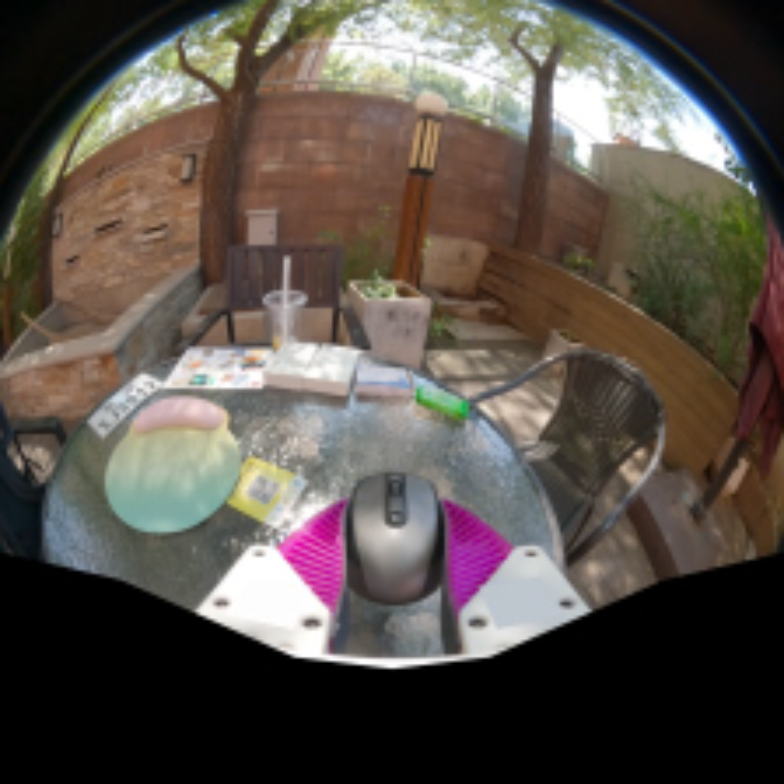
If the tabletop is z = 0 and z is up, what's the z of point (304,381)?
2.1 cm

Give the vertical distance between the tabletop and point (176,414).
2.1 cm

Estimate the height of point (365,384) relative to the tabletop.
1.7 cm

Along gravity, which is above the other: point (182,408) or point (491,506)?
point (182,408)

